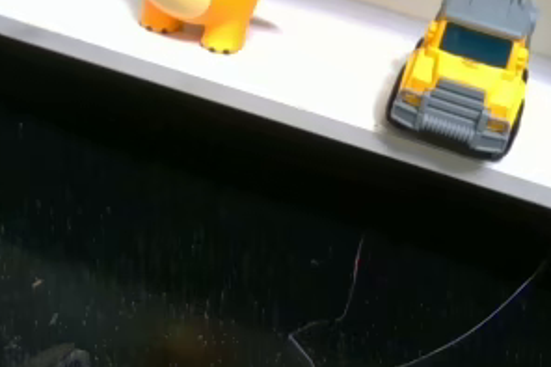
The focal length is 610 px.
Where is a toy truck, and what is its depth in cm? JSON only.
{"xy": [458, 94], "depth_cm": 26.7}
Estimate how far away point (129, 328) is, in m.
0.288
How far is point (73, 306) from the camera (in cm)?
29.3
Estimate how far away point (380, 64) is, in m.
0.370
